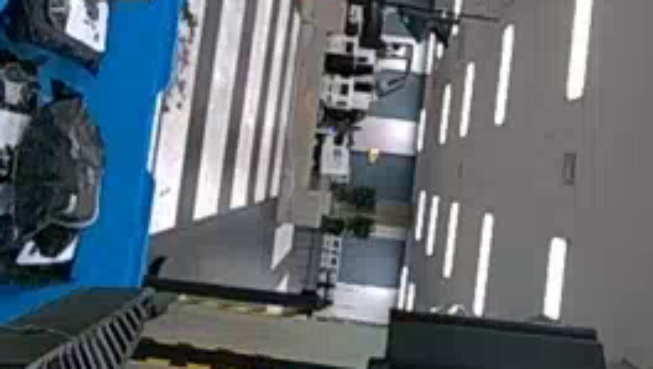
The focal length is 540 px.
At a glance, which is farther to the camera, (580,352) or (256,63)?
(256,63)

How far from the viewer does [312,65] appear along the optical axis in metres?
7.859

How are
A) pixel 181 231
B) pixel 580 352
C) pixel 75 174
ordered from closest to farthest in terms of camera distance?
pixel 75 174 < pixel 580 352 < pixel 181 231

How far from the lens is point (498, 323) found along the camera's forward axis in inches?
72.57

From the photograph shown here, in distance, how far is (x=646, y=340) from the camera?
302.9 centimetres

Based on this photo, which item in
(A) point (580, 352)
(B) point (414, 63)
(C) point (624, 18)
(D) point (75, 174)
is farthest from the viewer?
(B) point (414, 63)

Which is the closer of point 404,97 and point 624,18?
point 624,18

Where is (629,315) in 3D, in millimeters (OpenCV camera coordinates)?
(1860, 803, 3261)

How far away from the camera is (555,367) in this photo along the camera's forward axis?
5.778ft

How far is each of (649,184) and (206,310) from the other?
9.075 feet

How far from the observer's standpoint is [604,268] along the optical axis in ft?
11.923

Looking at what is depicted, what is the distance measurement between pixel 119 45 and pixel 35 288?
0.702 ft

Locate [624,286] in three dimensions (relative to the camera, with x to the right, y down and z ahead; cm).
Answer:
(188.1, 63.8, 334.2)

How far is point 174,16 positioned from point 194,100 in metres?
2.767

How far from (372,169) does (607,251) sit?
898.0cm

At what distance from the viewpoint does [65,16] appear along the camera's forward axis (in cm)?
38.1

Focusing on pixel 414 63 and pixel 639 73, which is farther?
pixel 414 63

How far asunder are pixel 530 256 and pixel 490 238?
4.744 ft

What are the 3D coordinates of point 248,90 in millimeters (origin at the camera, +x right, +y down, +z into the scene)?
(-642, -786, 4425)

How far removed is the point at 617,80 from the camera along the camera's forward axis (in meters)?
3.756

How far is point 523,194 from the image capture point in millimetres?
5574

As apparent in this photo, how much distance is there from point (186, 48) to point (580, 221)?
318.3 cm

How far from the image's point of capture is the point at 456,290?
790.7cm
